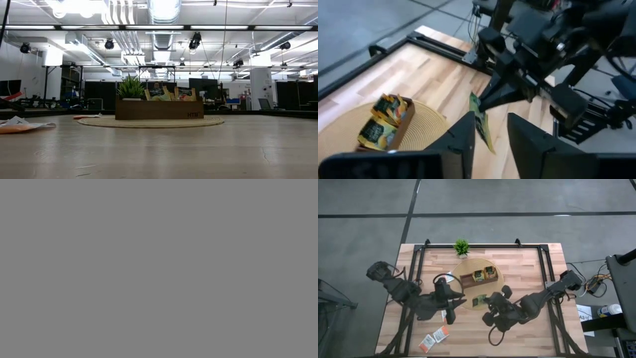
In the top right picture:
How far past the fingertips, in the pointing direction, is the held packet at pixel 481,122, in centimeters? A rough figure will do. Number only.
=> 9
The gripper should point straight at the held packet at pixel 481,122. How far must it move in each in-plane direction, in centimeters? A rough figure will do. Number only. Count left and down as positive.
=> (+1, +6)
